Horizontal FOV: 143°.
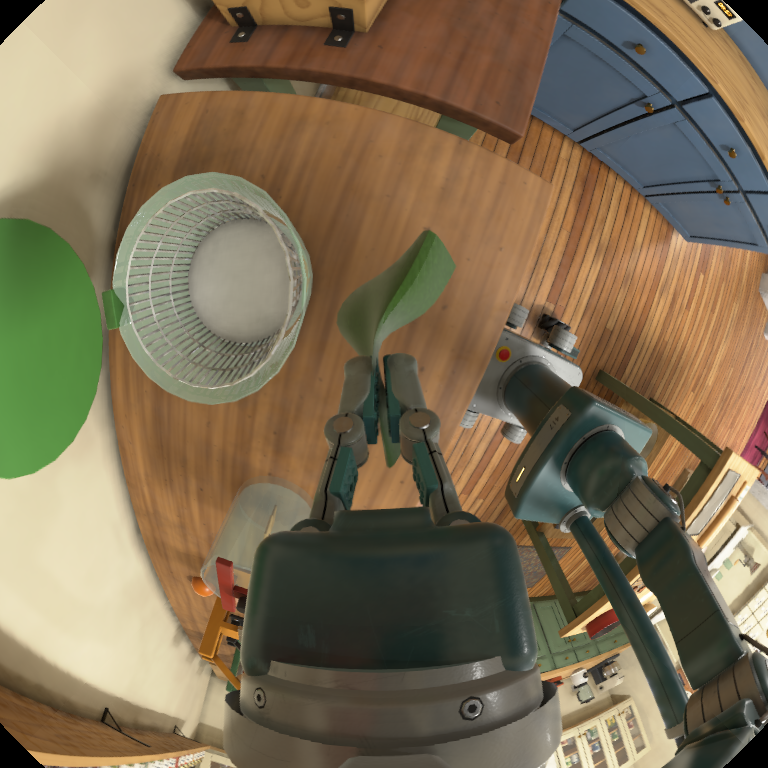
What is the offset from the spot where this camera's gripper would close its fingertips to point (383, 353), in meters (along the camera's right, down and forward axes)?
(0.000, -0.038, 0.251)

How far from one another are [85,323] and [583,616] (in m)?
1.654

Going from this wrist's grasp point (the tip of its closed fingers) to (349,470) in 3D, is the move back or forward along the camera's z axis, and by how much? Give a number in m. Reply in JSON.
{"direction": "back", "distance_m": 0.033}

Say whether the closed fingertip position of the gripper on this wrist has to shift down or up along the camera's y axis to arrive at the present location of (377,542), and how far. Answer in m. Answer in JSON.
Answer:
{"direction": "down", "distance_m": 0.030}

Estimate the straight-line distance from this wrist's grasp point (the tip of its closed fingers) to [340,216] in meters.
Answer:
0.269

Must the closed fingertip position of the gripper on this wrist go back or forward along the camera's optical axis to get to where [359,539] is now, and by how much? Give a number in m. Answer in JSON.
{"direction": "back", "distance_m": 0.064}

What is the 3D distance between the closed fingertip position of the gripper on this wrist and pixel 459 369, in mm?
279

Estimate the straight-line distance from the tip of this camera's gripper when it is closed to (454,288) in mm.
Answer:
262

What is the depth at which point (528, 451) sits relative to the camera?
0.558 metres

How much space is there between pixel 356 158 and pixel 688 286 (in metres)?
2.079

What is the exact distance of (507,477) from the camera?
62.14 inches

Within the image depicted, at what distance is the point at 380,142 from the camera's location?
0.272 metres

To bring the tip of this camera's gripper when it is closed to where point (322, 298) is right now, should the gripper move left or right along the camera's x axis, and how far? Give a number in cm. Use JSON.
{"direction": "left", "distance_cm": 7.0}

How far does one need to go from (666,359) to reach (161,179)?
2.278m

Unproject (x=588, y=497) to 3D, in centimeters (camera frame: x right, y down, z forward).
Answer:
(35.7, 19.8, 43.1)

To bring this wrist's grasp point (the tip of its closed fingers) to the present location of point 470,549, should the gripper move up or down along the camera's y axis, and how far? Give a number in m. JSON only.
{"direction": "down", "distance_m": 0.030}

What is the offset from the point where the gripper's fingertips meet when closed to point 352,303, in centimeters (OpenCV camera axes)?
(-1.5, -4.1, 2.9)

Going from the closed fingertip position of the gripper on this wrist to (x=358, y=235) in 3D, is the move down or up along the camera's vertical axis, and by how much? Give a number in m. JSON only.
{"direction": "up", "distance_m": 0.166}

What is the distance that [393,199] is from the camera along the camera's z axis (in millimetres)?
301

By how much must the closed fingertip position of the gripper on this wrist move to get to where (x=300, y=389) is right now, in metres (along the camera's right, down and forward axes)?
(-0.106, 0.006, 0.266)
